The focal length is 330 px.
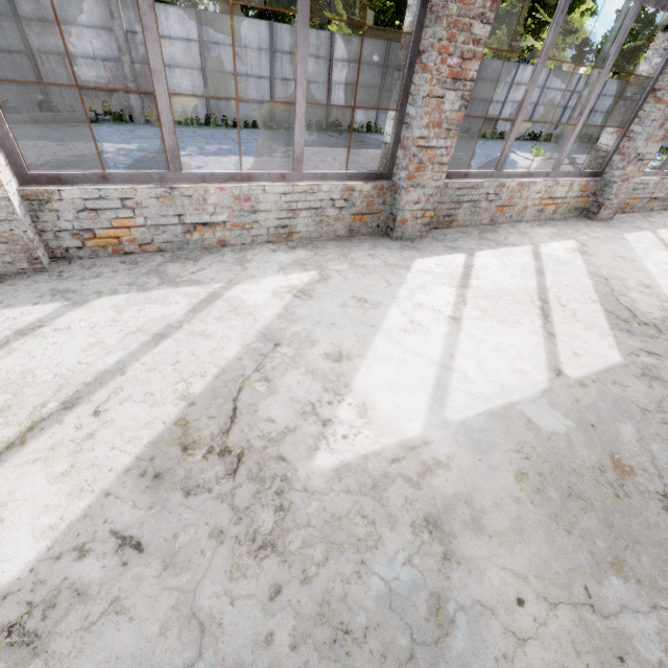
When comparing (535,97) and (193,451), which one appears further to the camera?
(535,97)

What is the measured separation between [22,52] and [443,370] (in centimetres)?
1815

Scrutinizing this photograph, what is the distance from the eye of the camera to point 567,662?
4.78 feet

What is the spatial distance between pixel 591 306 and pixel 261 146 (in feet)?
41.9

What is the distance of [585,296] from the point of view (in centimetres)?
400

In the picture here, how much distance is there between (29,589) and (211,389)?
4.07ft

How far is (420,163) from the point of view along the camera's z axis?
13.4 feet

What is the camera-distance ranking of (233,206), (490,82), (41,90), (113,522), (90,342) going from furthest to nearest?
1. (490,82)
2. (41,90)
3. (233,206)
4. (90,342)
5. (113,522)

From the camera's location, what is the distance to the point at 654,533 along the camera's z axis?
6.32ft

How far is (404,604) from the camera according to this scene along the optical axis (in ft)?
5.08

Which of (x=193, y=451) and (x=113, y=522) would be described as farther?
(x=193, y=451)

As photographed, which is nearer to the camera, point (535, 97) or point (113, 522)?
point (113, 522)

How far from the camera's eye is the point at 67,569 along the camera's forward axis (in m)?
1.51

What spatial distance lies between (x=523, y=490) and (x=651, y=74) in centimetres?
706

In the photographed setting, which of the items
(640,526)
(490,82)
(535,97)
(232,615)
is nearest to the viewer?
(232,615)

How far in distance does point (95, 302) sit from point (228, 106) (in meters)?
16.0

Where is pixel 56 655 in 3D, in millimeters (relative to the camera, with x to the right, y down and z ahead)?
(-1082, 1257, 1304)

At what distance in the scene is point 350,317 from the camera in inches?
125

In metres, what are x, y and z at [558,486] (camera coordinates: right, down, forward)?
(1.40, 0.95, 2.08)

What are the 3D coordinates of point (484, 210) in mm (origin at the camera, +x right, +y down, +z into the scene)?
(2383, -1954, 5277)

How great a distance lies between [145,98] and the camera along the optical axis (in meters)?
13.9

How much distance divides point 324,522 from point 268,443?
0.57 meters

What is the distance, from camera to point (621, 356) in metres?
3.18
